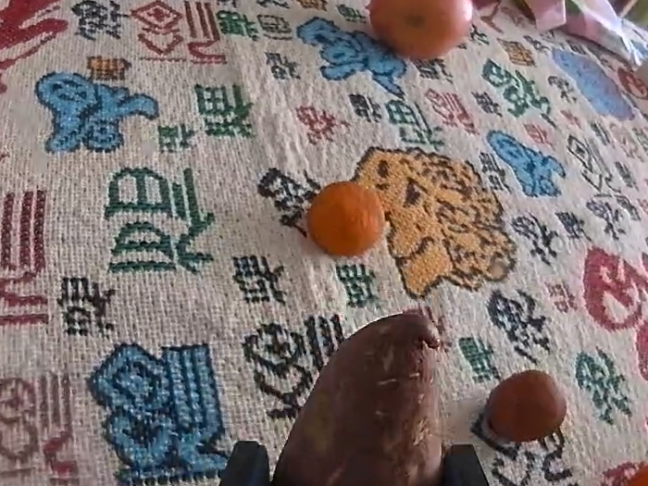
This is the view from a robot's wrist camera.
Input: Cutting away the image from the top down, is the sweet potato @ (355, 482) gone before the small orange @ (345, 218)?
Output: No.
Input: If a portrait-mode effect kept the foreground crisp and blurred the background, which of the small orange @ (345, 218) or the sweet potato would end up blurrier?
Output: The small orange.
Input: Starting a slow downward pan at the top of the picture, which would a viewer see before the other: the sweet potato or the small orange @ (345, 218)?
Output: The small orange.
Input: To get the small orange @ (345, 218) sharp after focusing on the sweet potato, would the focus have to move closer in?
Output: No.
